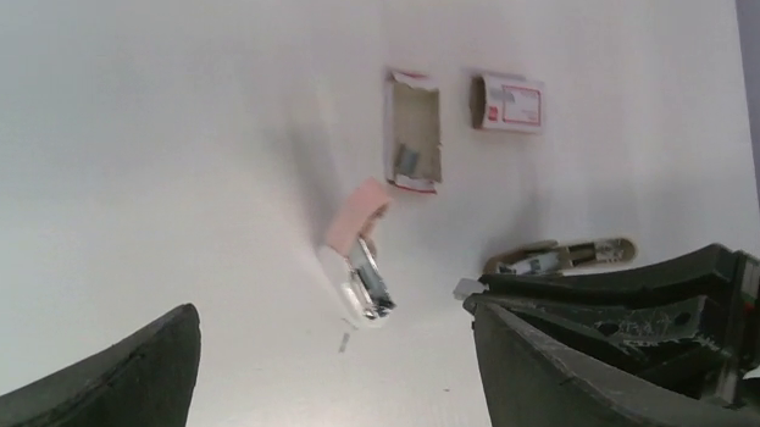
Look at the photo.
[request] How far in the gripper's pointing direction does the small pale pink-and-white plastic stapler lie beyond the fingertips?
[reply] 11.2 cm.
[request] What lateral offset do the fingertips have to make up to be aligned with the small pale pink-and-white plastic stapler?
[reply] Right 0.3 cm.
